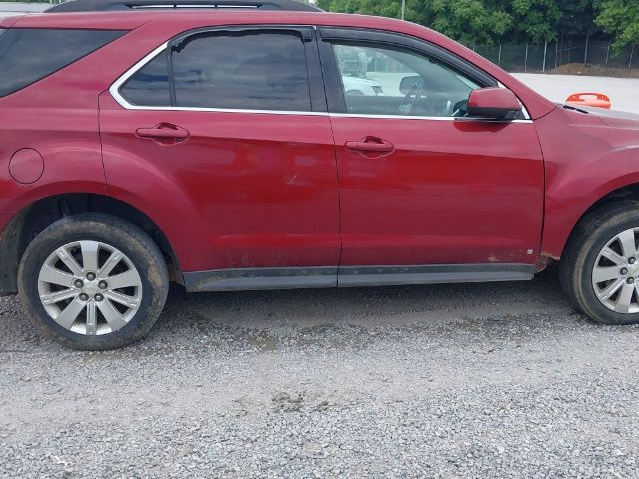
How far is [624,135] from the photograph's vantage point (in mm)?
3974

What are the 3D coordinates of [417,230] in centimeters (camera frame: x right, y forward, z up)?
(58, 387, 5)

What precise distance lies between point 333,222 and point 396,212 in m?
0.38

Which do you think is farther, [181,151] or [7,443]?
[181,151]

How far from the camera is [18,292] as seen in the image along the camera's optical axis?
12.4 ft

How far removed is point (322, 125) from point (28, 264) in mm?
1810

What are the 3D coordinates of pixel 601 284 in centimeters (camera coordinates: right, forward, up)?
(179, 408, -29)

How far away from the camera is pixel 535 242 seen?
13.0ft

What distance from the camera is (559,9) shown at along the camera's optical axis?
182 ft

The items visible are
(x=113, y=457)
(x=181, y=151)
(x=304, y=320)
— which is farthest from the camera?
(x=304, y=320)

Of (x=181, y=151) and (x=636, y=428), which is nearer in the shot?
(x=636, y=428)

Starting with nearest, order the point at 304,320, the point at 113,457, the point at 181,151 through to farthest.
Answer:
the point at 113,457, the point at 181,151, the point at 304,320

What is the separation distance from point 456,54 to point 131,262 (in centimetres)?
227

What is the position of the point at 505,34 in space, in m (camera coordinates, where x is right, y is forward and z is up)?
(16.47, 57.67, 18.13)

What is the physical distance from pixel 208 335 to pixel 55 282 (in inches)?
36.9

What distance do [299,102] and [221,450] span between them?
197 cm

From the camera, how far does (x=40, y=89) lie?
3.66 metres

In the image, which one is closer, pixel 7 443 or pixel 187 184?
pixel 7 443

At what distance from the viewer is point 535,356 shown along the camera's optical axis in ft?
12.2

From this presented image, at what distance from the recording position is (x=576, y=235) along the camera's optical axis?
4.09 metres

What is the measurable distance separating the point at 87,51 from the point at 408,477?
2.83m

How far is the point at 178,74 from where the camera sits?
3.73 m

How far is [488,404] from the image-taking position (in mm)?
3207
